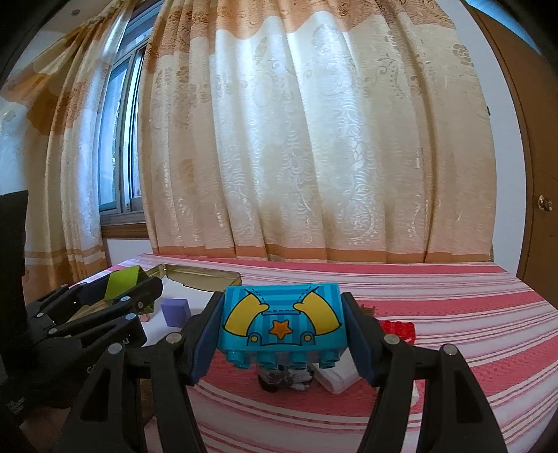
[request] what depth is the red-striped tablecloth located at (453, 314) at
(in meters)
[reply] 0.248 meters
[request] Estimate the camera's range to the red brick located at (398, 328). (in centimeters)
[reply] 22.7 centimeters
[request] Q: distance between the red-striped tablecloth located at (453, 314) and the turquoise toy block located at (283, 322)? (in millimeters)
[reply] 326 millimeters
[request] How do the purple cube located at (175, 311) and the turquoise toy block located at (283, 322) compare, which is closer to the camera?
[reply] the turquoise toy block
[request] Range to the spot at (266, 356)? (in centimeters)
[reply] 9.1 centimeters
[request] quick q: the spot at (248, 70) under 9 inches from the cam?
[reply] no
